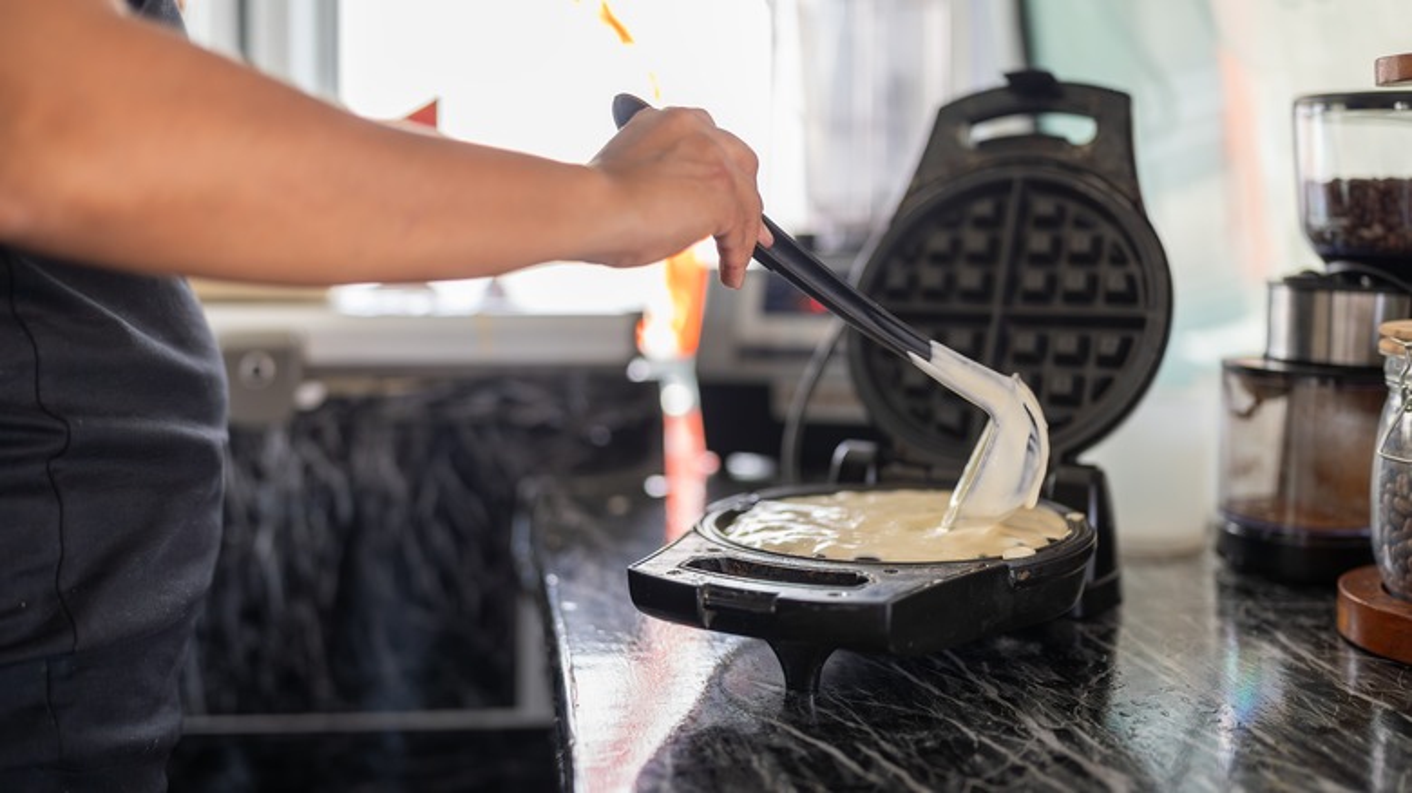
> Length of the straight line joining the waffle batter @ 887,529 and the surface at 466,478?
About 69.9 cm
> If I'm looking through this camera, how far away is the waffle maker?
About 121.7 cm
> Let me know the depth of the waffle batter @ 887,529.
About 104.0 cm
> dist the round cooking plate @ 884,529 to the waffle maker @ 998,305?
About 22.4 cm
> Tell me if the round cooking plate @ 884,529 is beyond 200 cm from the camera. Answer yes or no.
No
